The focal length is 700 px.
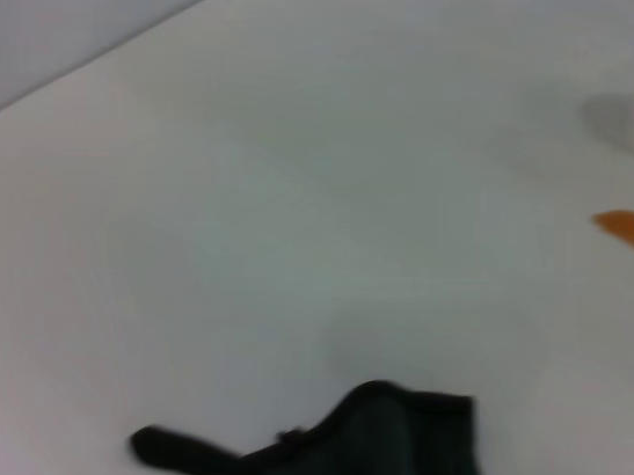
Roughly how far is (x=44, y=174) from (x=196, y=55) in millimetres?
146

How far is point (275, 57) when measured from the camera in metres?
0.487

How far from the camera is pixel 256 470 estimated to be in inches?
10.87

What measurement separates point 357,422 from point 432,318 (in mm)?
73

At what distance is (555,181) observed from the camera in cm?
41.9

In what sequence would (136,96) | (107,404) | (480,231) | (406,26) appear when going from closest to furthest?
1. (107,404)
2. (480,231)
3. (136,96)
4. (406,26)

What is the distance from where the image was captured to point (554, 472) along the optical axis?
0.943 ft

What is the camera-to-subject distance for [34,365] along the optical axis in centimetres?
30.2

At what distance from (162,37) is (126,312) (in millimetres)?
238

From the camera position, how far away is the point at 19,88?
17.30 inches

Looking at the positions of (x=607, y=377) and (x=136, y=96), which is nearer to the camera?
(x=607, y=377)

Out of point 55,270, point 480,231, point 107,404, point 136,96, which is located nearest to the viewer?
point 107,404

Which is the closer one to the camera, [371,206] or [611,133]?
[371,206]

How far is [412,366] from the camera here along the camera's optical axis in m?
0.318

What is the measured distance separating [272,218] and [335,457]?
140 millimetres

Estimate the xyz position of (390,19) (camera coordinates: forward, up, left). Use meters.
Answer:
(0.537, 0.165, -0.055)

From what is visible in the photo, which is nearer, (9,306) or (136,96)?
(9,306)

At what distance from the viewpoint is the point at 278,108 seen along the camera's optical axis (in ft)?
1.463

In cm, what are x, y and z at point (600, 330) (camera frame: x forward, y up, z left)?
(34.2, -4.5, -13.7)

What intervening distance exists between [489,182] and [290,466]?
21.4 centimetres

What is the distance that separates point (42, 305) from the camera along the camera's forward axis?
12.78 inches

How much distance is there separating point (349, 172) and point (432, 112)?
0.280 ft

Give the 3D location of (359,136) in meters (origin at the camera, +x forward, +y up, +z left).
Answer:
(0.434, 0.062, -0.026)
